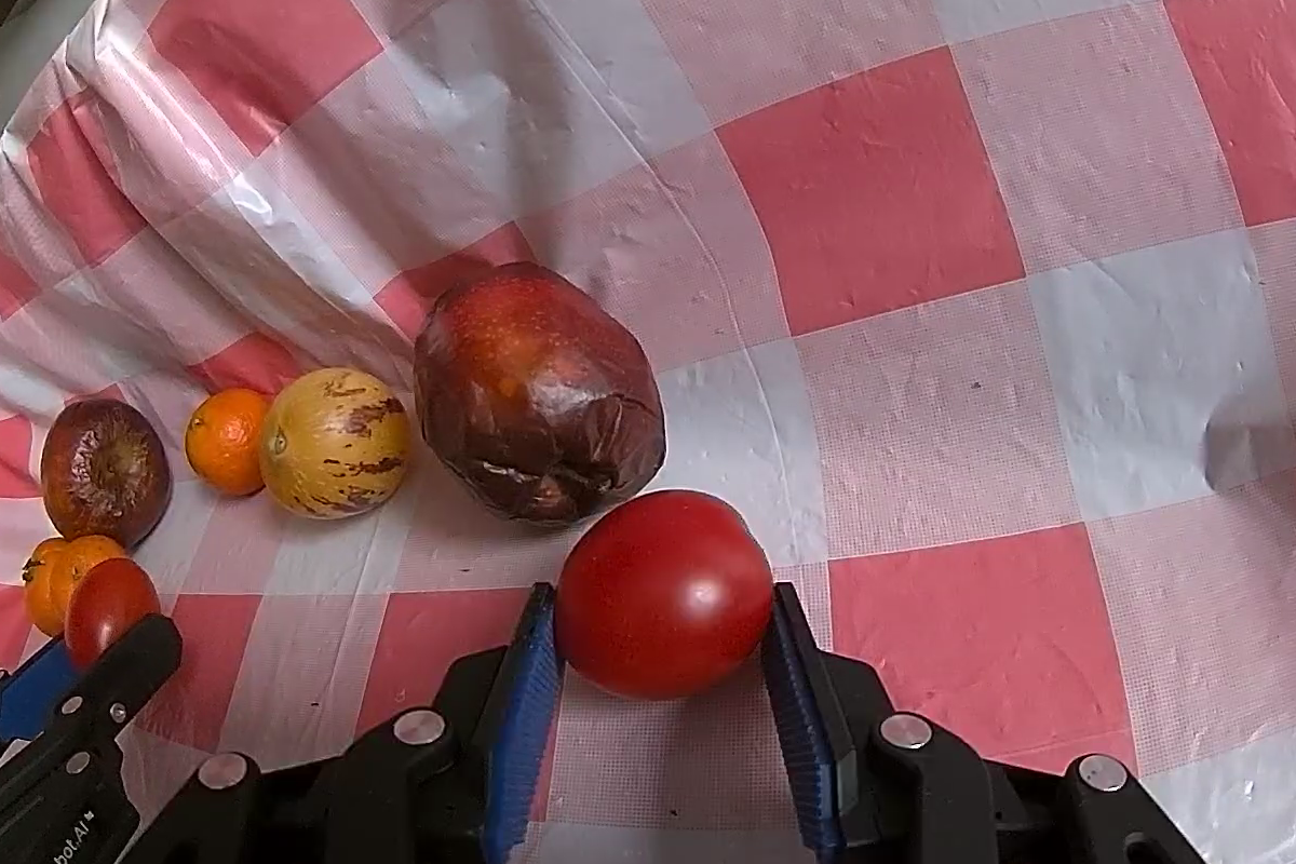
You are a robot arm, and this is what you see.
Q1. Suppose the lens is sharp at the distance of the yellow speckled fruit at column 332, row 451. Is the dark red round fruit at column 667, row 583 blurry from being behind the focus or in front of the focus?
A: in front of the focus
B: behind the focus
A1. A

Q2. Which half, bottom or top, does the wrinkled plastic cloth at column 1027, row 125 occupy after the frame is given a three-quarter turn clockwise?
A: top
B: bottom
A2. A

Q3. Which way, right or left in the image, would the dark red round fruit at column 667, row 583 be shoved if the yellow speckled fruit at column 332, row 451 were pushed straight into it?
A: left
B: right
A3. B

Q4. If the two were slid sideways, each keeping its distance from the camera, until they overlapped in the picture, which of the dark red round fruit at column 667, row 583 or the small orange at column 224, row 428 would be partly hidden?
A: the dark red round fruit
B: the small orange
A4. B

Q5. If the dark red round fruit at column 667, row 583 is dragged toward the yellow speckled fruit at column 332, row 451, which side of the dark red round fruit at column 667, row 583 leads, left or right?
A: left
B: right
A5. A

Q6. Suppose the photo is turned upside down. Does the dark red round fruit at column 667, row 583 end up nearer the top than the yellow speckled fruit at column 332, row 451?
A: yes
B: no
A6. A

